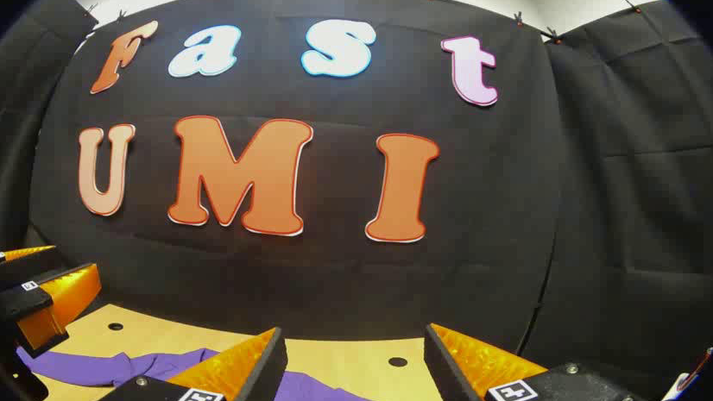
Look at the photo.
Operator: I wonder if the spot at <483, 114> is further away from the camera than the worktop at <361, 364>.
(A) Yes
(B) No
Robot: A
Operator: Give the depth of the spot at <265, 185> relative to the camera.
(A) 38.5 inches
(B) 59.5 inches
(C) 16.0 inches
(D) 24.8 inches
Robot: D
Operator: How far away from the viewer does the spot at <400, 157> sit?
(A) 105.1 inches
(B) 52.5 inches
(C) 26.2 inches
Robot: C
Operator: The spot at <175, 193> nearer to the lens than the spot at <339, 385>?
(A) No
(B) Yes
Robot: A
Operator: I want to know how far the worktop at <361, 364> is from the spot at <175, 193>.
(A) 14.8 inches
(B) 27.8 inches
Robot: B
Operator: What's the 3D distance the spot at <339, 385> to the spot at <483, 114>?
(A) 77.9 inches
(B) 35.5 inches
Robot: B
Operator: Say the depth of the spot at <259, 32>.
(A) 48.4 inches
(B) 24.9 inches
Robot: B
